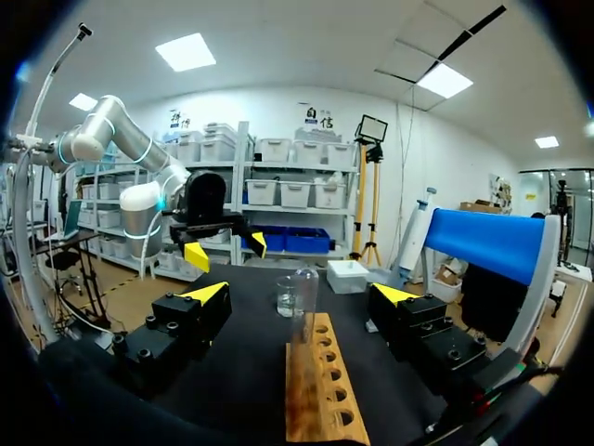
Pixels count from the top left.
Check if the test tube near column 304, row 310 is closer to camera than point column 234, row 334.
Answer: yes
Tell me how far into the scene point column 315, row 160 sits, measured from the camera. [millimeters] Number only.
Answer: 1859
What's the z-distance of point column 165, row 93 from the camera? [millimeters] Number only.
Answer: 2043
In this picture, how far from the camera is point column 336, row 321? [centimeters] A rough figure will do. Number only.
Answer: 39
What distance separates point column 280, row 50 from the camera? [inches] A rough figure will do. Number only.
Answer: 60
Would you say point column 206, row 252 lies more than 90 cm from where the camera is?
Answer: yes
